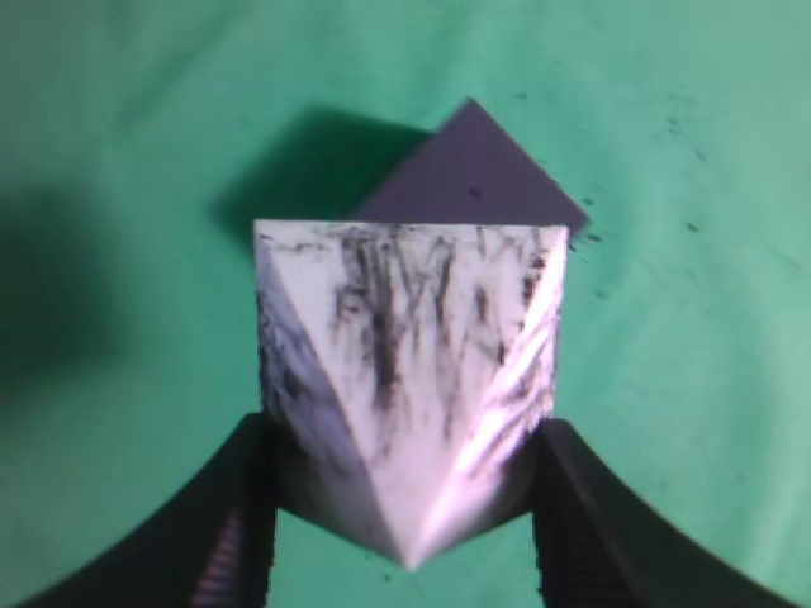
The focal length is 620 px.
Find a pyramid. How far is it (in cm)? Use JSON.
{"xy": [409, 335], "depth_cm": 9.6}
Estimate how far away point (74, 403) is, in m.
0.273
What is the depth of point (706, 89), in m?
0.278
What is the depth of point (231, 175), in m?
0.280
